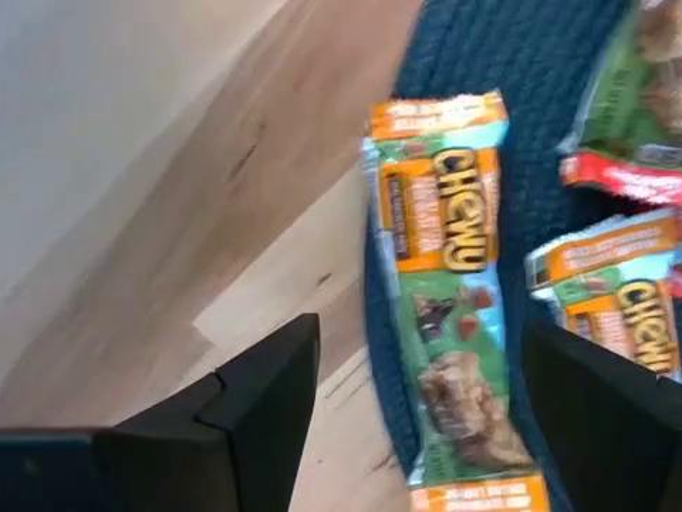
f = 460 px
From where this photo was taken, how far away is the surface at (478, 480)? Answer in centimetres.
15.3
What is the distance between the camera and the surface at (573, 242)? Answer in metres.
0.138
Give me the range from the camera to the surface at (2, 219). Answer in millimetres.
153
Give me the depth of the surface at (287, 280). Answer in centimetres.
15.7
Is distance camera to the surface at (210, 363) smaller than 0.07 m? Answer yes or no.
No
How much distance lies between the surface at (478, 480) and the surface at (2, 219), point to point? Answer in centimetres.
17.6
